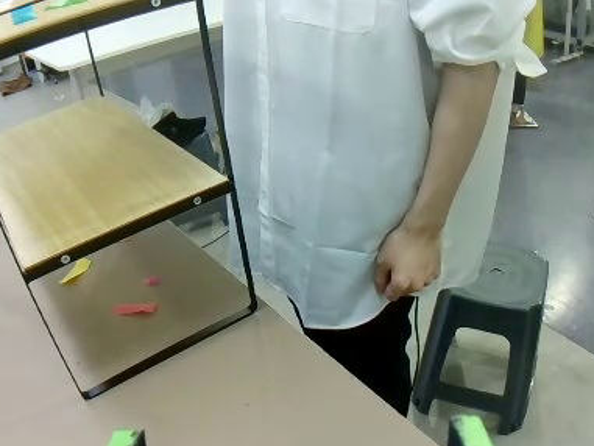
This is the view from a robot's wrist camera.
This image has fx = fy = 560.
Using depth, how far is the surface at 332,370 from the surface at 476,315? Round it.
Estimated: 87 centimeters.

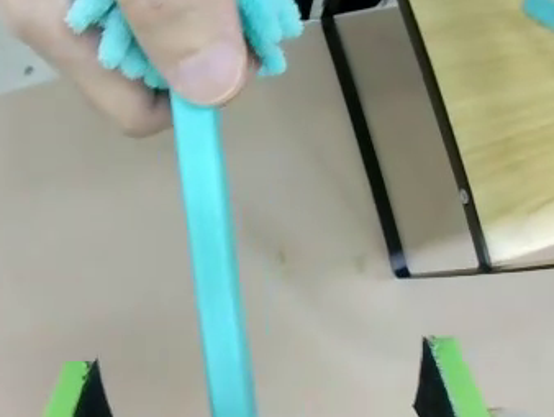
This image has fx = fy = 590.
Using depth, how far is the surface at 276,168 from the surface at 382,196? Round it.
Estimated: 8 centimeters.

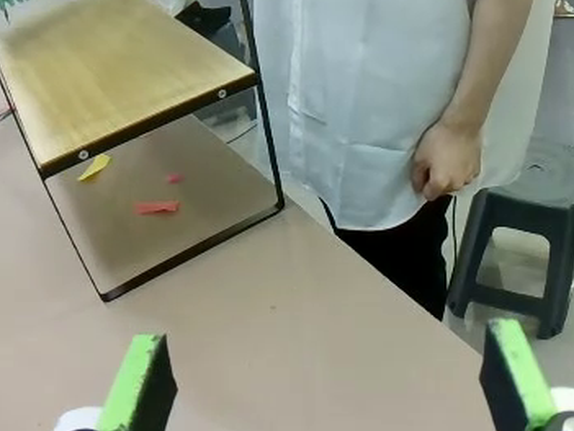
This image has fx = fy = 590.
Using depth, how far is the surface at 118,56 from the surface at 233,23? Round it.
Estimated: 185 centimeters.

